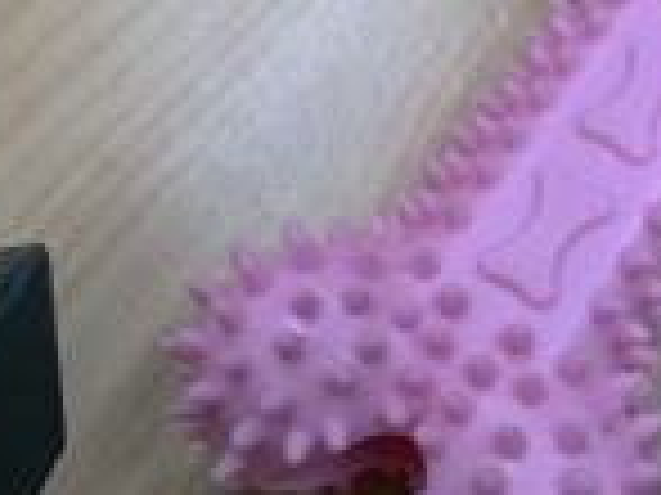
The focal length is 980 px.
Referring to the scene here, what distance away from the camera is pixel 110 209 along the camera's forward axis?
13.6 centimetres

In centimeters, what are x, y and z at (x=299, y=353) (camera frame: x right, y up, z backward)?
(-0.3, -1.1, -10.2)

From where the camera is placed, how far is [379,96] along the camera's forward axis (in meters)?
0.143

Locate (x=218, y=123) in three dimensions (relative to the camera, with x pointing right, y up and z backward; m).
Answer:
(-0.016, 0.018, -0.141)

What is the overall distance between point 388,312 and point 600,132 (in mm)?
32

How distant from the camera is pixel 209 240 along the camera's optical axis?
0.439ft

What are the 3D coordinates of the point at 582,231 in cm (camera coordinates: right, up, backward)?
(2.7, 0.2, -10.6)

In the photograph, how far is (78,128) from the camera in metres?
0.140

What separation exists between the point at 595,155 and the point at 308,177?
4.3cm

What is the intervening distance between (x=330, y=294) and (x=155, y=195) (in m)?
0.043

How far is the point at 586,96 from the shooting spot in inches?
4.41

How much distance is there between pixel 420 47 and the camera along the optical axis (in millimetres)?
146

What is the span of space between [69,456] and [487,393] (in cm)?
5.5

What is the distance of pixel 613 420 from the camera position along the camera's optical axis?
0.098 metres

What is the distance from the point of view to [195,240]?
0.439ft

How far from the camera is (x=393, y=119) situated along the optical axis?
0.463 feet

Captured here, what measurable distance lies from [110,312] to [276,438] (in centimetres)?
3.7
